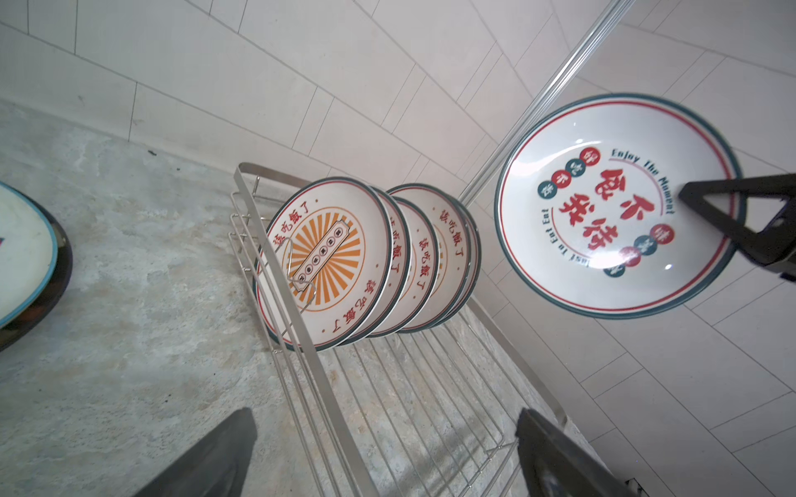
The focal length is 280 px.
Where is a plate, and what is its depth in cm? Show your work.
Pixel: (603, 240)
Endpoints: (606, 317), (625, 94)
Size in pixels = sqrt((625 - 606)**2 + (317 - 94)**2) = 224 px
Real size ~ 20.0 cm
Distance = focal length * real size / size in pixels = 280 * 20.0 / 224 = 25.0 cm
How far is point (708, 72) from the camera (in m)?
0.57
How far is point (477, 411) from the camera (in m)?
0.43
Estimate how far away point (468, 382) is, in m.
0.46
